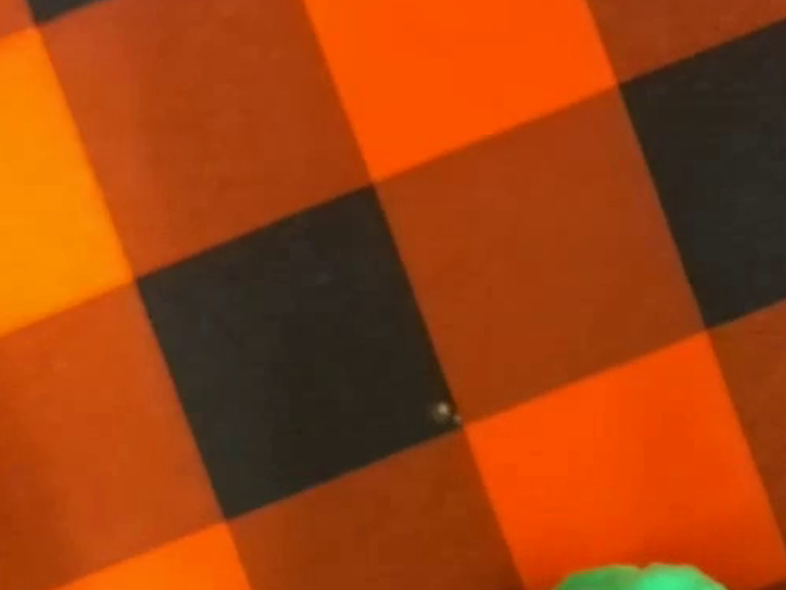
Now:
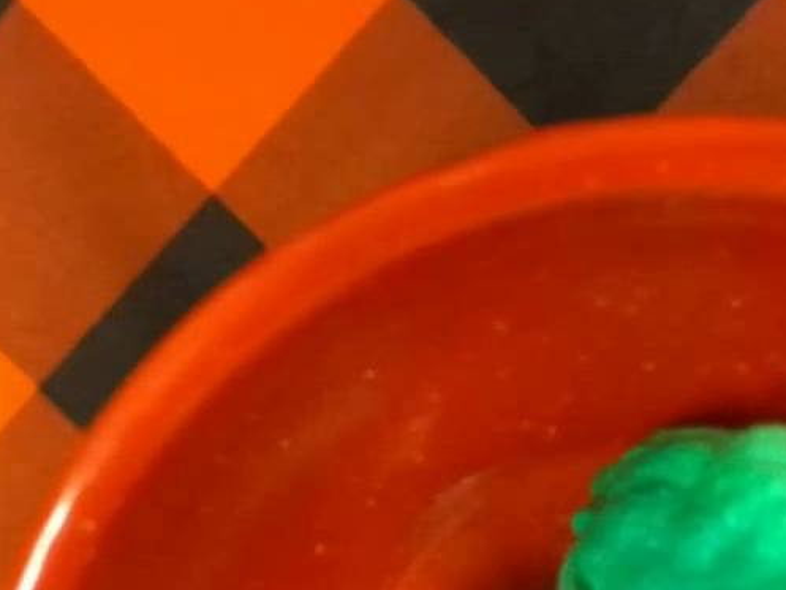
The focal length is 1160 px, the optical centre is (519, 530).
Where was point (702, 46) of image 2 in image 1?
out of view
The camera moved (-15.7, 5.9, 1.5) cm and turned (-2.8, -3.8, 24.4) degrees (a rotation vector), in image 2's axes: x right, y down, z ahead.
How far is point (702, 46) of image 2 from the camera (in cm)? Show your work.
Match in image 1: out of view, so can't triangulate
Depth by eye ~ 17.3 cm
